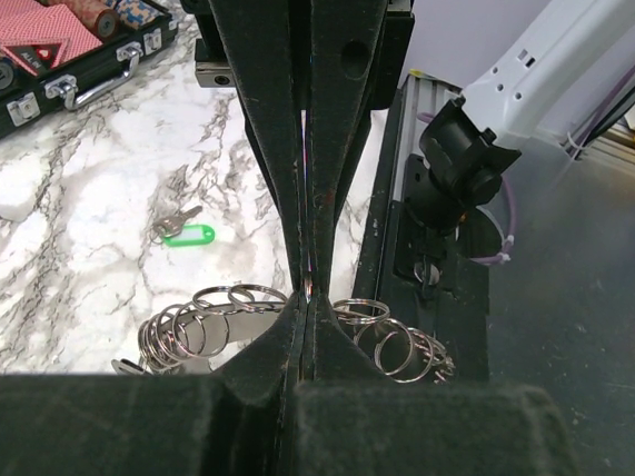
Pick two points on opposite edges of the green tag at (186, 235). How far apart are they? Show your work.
Physical span: about 4.8 cm
Endpoints: (162, 238), (214, 233)
Apparent span = sqrt((214 - 162)^2 + (238 - 233)^2) = 52 px
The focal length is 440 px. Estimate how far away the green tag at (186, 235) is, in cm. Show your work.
Distance from the camera = focal length * physical span / apparent span = 440 * 4.8 / 52 = 40.6 cm
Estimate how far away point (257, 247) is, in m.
0.435
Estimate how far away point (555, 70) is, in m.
0.345
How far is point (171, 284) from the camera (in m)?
0.387
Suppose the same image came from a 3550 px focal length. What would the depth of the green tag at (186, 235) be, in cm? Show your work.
Distance from the camera = focal length * physical span / apparent span = 3550 * 4.8 / 52 = 327.7 cm
